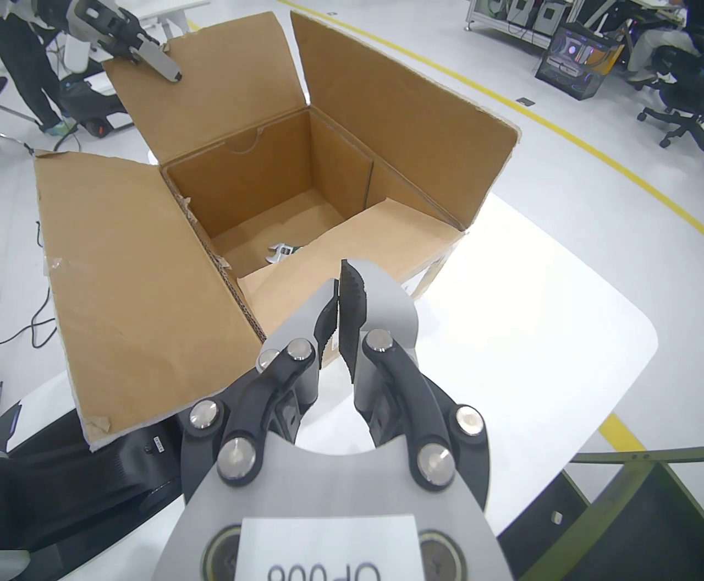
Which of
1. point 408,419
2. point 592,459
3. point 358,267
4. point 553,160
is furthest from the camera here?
point 553,160

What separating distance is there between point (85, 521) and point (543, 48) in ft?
12.984

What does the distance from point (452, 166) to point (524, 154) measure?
1803mm

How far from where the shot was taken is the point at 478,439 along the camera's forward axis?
0.208ft

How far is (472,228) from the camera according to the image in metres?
0.477

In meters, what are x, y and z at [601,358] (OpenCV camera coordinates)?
(0.383, 0.105, 0.353)

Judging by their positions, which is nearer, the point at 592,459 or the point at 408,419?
the point at 408,419

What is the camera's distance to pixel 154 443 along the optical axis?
63.6cm

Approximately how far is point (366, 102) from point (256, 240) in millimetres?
283

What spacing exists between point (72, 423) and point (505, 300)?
956mm

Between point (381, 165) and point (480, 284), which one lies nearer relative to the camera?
point (381, 165)

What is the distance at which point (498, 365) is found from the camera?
358mm

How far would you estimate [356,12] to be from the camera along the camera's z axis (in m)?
2.897

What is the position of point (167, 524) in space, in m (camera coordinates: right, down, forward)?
(-0.336, 0.467, 0.489)

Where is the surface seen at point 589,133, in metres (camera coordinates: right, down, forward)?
(1.735, -1.053, 1.629)

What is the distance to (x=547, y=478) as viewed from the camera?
29.0cm

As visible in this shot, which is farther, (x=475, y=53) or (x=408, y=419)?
(x=475, y=53)

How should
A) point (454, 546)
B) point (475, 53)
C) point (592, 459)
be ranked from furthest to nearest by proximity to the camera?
point (475, 53)
point (592, 459)
point (454, 546)

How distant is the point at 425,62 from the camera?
2.159 metres

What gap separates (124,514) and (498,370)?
841 mm

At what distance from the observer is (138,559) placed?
46.0cm

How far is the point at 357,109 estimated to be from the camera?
30.2 centimetres

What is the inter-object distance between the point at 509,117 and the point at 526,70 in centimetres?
90.3
